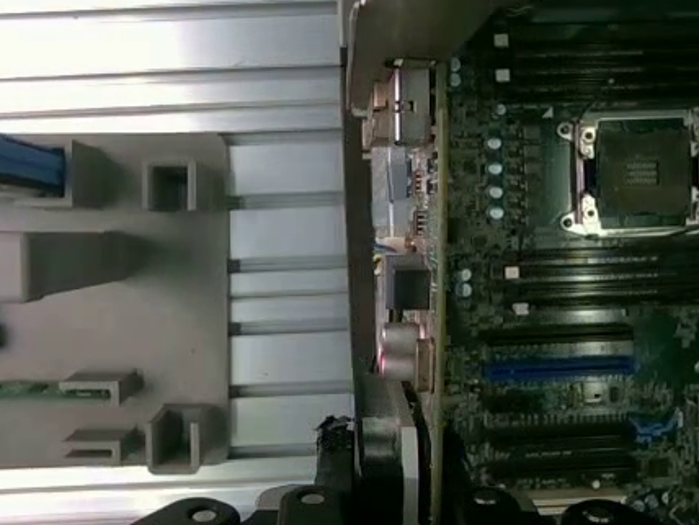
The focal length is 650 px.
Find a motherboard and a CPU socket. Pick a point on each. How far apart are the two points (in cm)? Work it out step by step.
Motherboard: pixel (647, 226), depth ≈ 38.8 cm
CPU socket: pixel (641, 161), depth ≈ 38.5 cm
Difference across the image ≈ 4.0 cm
Depth difference = 38.8 - 38.5 = 0.3 cm
Distance = √(difference across the image² + depth difference²) = √(4.0² + 0.3²) = 4.0 cm
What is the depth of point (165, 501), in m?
0.410
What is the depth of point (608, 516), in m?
0.102
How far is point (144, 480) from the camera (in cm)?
41.0
